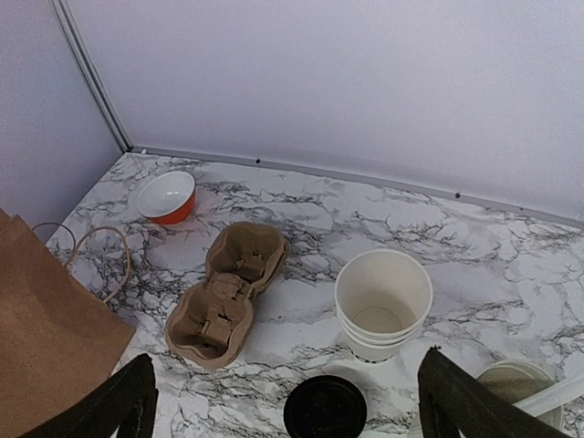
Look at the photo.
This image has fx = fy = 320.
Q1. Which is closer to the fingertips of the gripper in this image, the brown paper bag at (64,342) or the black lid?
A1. the black lid

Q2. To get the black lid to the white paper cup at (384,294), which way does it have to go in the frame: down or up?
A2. up

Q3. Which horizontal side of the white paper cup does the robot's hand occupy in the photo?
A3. left

